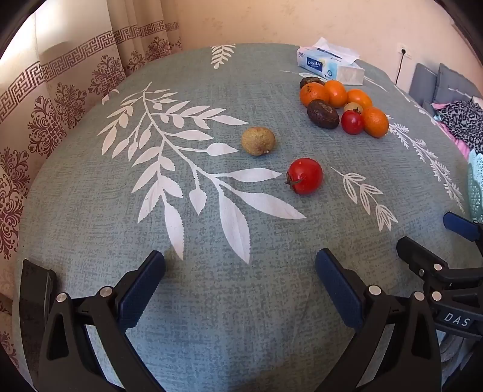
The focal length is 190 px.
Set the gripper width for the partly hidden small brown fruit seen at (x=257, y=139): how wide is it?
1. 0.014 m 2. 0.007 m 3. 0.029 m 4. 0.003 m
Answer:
3
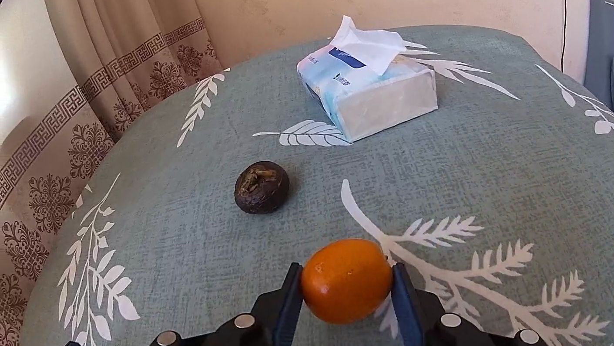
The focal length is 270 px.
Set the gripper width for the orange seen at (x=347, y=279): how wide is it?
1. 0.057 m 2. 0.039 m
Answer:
2
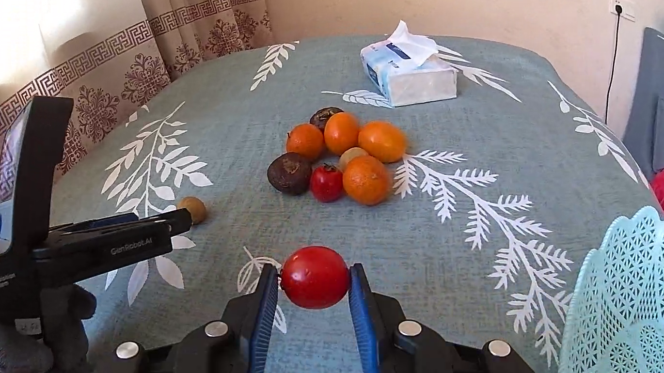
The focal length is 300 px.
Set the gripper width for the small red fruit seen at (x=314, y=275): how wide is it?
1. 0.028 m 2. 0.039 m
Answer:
1
